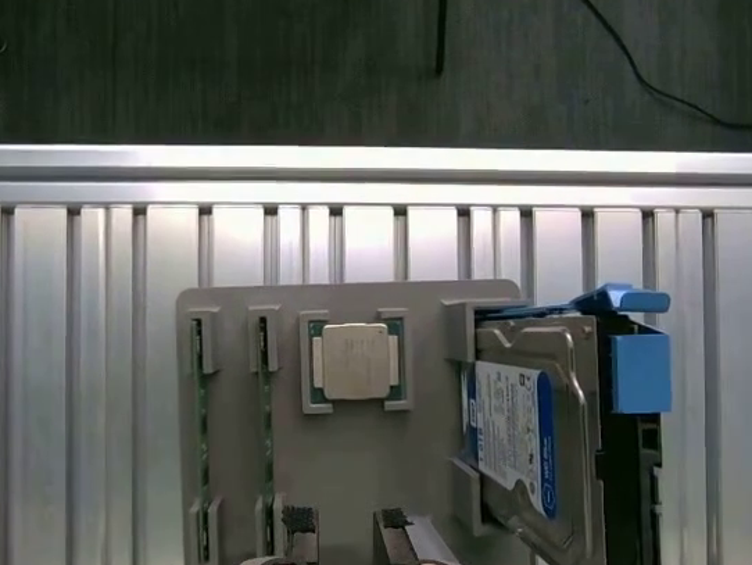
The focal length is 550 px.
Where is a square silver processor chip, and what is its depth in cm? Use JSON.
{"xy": [355, 347], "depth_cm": 31.3}
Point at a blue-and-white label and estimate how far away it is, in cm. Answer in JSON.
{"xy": [509, 417], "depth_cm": 25.4}
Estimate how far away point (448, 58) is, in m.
1.211
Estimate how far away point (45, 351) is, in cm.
32.6
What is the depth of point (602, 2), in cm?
124.4
